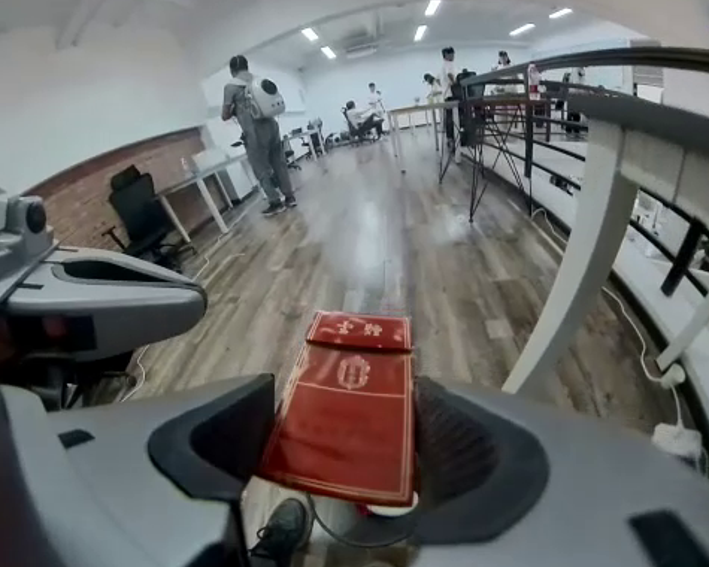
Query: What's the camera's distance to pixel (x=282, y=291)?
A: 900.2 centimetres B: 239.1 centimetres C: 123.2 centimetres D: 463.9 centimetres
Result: C
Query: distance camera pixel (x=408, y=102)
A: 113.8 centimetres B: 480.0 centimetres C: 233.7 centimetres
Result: B
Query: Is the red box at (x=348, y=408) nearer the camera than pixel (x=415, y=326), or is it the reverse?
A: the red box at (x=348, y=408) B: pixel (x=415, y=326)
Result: A
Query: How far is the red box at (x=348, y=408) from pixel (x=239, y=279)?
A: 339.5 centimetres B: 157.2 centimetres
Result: B
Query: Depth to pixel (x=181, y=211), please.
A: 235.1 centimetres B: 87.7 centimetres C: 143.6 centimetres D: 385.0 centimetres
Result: A
